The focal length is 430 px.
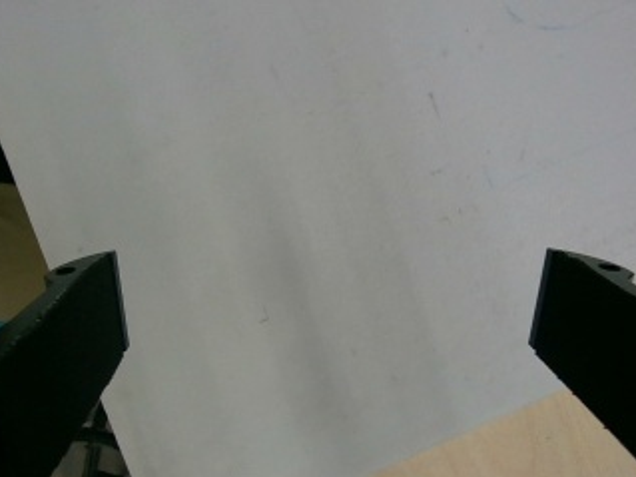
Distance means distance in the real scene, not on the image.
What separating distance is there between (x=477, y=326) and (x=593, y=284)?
0.602 feet

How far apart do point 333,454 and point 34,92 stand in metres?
0.266

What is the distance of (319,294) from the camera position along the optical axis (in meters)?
0.248

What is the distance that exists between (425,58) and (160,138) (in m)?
0.161

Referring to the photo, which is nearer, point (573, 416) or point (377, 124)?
point (377, 124)

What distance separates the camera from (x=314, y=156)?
9.84 inches

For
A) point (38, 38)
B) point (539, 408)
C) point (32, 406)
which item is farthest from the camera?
point (539, 408)

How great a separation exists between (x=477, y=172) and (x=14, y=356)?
0.252 metres

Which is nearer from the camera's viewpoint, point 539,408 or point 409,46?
point 409,46

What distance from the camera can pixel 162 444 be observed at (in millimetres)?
234

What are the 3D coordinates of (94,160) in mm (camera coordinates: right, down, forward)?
(-126, -44, 233)

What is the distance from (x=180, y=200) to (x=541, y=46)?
23.2cm

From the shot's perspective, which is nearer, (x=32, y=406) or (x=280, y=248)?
(x=32, y=406)

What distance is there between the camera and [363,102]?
0.255m

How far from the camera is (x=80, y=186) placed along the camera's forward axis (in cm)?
23.2

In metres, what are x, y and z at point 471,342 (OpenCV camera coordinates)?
(0.088, 0.060, 0.260)

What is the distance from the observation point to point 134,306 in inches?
9.22

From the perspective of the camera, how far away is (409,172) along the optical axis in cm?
25.7

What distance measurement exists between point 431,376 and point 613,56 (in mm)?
220

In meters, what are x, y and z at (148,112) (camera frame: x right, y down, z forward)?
(-0.096, -0.071, 0.238)

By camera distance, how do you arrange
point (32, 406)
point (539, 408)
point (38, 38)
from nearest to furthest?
point (32, 406) → point (38, 38) → point (539, 408)

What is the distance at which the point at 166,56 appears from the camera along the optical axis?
0.241 m

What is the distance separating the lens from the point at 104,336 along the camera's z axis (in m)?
0.086
